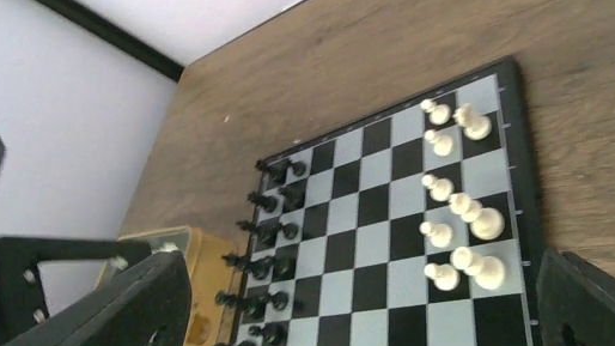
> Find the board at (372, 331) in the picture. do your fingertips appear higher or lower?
In the picture, the fingertips appear higher than the board at (372, 331).
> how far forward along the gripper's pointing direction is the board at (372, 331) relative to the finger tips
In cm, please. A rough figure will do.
That'd be 15 cm.
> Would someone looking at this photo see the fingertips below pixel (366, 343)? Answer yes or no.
No.
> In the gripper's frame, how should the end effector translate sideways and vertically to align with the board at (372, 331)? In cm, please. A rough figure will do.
Move the gripper 1 cm right and 20 cm down.
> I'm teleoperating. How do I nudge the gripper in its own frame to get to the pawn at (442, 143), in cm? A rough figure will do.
The fingertips will meet the pawn at (442, 143) after a gripper-frame move of 6 cm right, 9 cm down and 23 cm forward.
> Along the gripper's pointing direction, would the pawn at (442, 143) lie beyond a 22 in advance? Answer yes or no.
No
